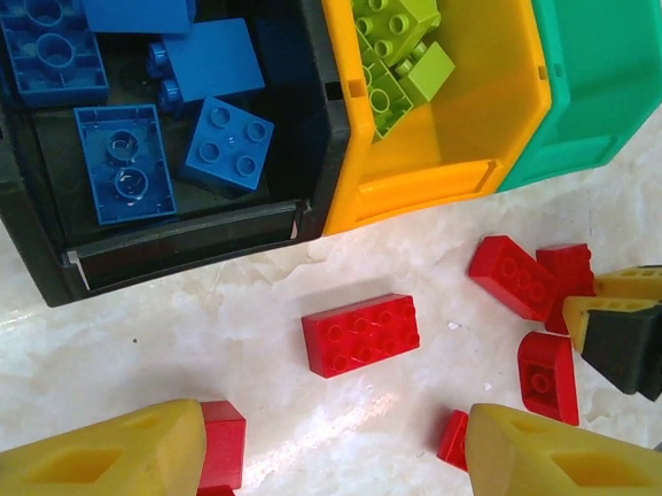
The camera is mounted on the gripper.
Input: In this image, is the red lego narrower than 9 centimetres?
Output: Yes
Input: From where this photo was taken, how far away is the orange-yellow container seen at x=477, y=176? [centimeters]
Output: About 25.9 centimetres
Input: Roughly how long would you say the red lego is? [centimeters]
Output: About 6.6 centimetres
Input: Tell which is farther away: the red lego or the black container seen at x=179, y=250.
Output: The red lego
